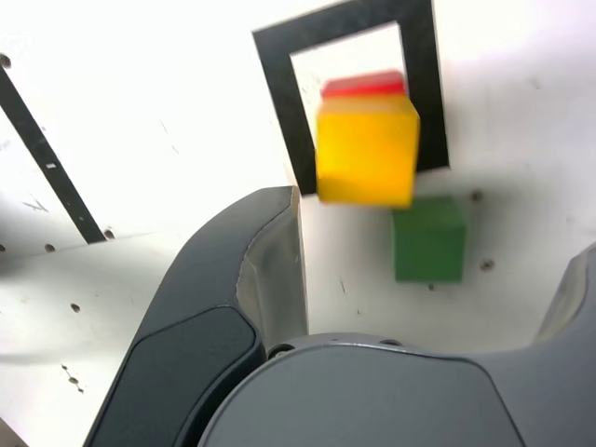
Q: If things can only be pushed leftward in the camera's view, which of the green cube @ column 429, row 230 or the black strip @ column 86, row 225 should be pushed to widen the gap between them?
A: The black strip.
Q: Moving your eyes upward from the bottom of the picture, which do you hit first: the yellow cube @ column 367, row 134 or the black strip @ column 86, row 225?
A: The black strip.
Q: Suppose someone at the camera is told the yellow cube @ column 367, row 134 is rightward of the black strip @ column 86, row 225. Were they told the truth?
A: Yes.
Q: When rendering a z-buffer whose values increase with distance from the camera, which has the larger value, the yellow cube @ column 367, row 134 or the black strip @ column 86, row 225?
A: The black strip.
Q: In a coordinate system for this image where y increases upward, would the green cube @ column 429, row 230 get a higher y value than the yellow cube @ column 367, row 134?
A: No.
